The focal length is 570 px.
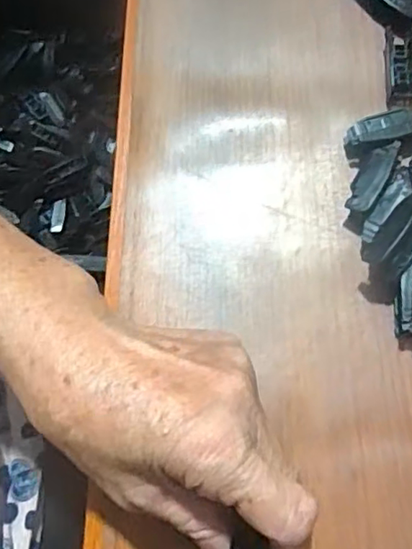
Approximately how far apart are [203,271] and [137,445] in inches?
4.64

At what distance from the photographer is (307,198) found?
1.038 feet

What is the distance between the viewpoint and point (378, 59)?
338 mm

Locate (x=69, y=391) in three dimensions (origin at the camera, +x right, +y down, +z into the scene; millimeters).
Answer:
(-50, 42, 226)

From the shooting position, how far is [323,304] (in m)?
0.301

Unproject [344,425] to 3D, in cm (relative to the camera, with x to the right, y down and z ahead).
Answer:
(6.9, 7.4, 28.6)

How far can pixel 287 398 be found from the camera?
0.955 ft

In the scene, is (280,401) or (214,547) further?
(280,401)

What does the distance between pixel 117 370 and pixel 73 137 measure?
0.619 metres

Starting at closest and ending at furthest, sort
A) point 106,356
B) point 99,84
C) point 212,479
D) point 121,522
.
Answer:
point 212,479 < point 106,356 < point 121,522 < point 99,84

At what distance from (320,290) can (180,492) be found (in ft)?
0.404

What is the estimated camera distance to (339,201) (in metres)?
0.313

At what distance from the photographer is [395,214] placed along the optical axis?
0.291 m

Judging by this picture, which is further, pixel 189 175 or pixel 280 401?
pixel 189 175

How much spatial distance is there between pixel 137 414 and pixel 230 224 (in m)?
0.132

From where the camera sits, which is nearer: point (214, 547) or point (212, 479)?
point (212, 479)

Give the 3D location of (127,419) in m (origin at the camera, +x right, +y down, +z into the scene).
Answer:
(-0.028, 0.052, 0.219)

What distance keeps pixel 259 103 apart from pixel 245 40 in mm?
51

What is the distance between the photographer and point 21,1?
0.811 metres

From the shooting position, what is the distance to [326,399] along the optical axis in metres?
0.290

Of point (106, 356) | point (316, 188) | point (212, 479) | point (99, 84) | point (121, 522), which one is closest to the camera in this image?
point (212, 479)

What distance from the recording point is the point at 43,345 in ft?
0.764

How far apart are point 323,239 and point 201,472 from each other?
0.149m
